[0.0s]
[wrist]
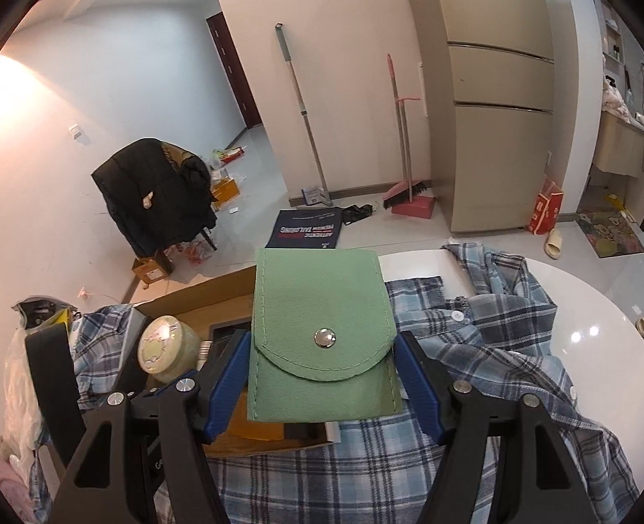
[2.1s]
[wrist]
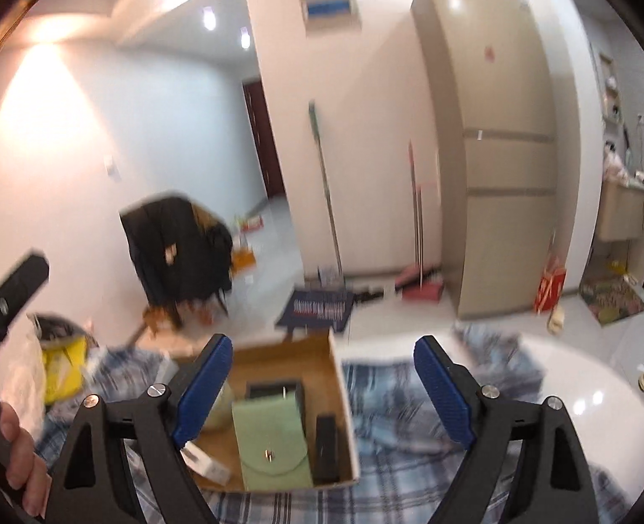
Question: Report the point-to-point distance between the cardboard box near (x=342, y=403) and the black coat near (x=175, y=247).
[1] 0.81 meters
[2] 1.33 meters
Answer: 2

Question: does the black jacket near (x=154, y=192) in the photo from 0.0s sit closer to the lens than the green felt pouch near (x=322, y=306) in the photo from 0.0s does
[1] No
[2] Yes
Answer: 1

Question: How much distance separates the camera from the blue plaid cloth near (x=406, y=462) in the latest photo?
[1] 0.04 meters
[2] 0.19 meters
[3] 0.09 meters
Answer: 2

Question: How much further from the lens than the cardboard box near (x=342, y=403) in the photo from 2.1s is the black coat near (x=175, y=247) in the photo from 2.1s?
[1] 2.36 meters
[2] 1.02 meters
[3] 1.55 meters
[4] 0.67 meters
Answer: 2

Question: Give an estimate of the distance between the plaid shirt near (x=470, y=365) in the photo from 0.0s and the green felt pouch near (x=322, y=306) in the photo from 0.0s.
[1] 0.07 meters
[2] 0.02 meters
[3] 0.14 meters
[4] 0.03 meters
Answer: 3

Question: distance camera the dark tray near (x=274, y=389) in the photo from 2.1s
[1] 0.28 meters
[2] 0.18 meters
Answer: 1

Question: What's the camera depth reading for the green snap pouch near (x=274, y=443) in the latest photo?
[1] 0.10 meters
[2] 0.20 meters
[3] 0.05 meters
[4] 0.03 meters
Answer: 2

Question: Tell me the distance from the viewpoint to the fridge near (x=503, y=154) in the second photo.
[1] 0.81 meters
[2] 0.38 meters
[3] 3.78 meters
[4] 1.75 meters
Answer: 1

